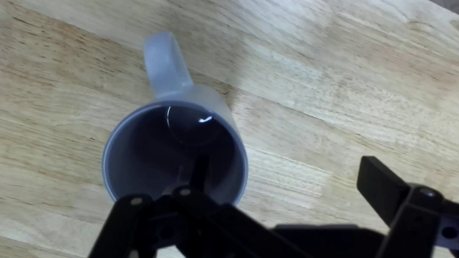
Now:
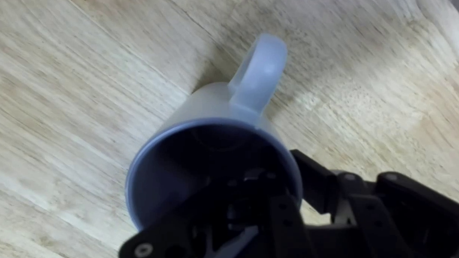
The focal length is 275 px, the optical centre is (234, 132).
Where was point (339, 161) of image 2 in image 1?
[447, 177]
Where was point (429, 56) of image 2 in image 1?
out of view
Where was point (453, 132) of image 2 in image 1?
out of view
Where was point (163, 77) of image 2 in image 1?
[293, 161]
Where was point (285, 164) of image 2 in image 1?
on the gripper
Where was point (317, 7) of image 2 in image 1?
[399, 74]
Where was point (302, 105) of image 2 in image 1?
[406, 145]
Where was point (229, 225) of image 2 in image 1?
on the gripper
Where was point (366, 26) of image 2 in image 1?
[440, 74]
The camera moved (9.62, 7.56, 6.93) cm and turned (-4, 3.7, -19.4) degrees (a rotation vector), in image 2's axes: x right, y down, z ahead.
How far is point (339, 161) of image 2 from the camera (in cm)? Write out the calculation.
Match in image 1: (447, 177)
Lens distortion: small
With the camera's turn undone = (447, 177) rotated by (4, -3.7, 19.4) degrees = (395, 217)
Disparity in x = 395 − 339 = 56 px
Pixels from centre = 395 − 234 = 161 px
Depth = (focal length × move right − pixels from centre × move ahead) ÷ disparity = (275 × 9.62 − 161 × 6.93) ÷ 56 = (2645.5 − 1115.73) ÷ 56 = 1529.77 ÷ 56 = 27.3 cm
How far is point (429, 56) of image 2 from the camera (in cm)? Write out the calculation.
Match in image 1: out of view, so can't triangulate
Depth by eye ≈ 22.8 cm
